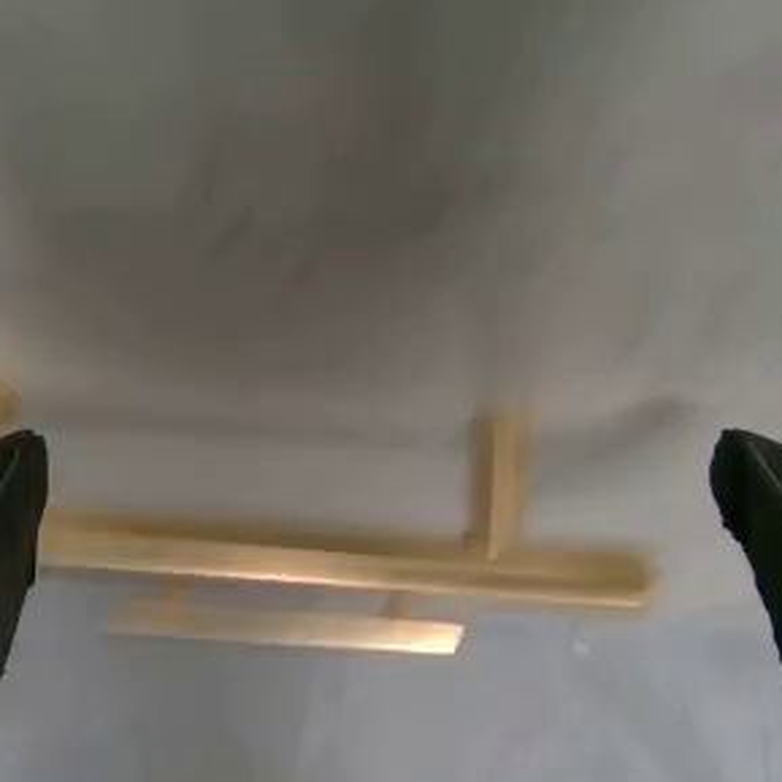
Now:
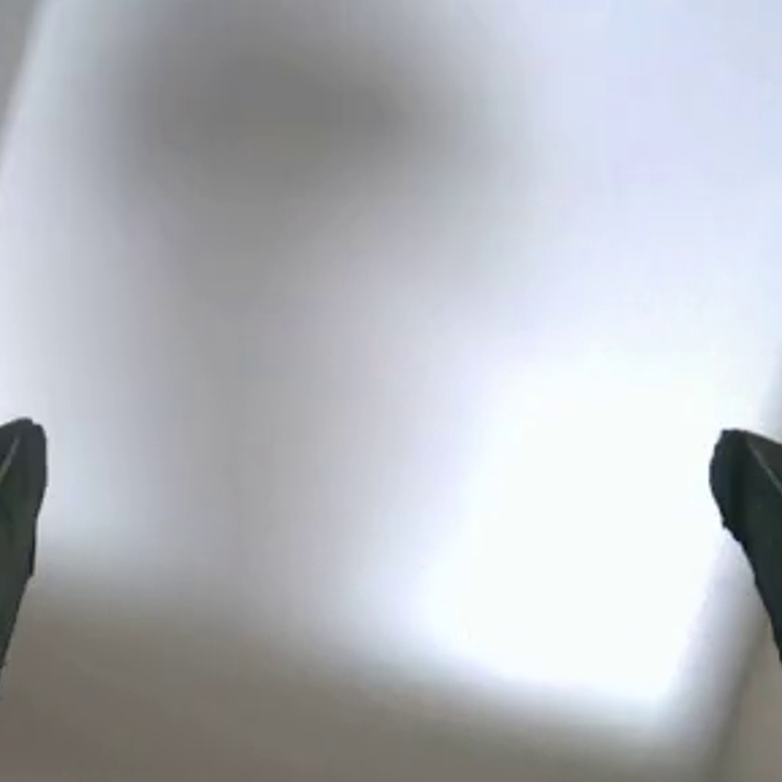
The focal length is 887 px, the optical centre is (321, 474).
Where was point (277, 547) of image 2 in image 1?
out of view
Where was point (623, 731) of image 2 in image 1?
out of view
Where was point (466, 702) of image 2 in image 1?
out of view
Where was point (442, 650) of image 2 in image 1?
out of view
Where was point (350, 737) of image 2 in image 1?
out of view
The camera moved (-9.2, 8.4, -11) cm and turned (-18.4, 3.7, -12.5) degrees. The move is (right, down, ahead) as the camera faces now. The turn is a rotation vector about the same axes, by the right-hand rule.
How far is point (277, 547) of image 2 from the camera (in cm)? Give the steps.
Same point in image 1: out of view, so can't triangulate
Estimated depth ~ 32.0 cm
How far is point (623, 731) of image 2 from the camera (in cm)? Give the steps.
Same point in image 1: out of view, so can't triangulate
Estimated depth ~ 33.4 cm
